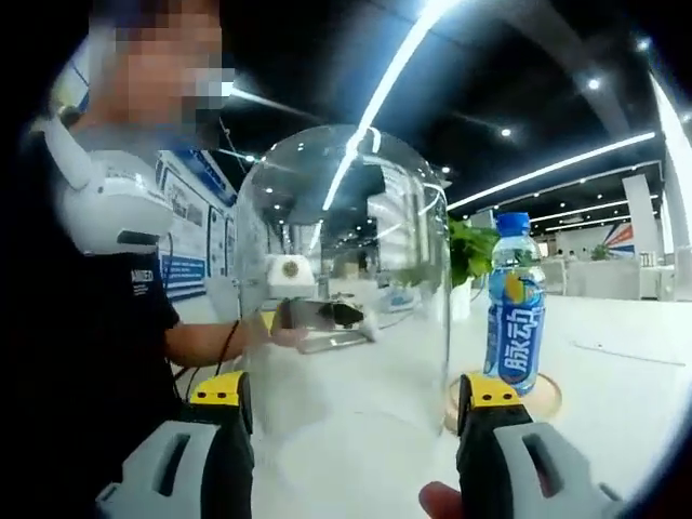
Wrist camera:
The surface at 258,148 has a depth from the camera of 10 ft.
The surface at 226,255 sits 11 ft from the camera.
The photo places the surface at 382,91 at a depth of 6 ft.
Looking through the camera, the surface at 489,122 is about 7 ft away.
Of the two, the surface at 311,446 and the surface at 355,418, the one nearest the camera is the surface at 311,446.
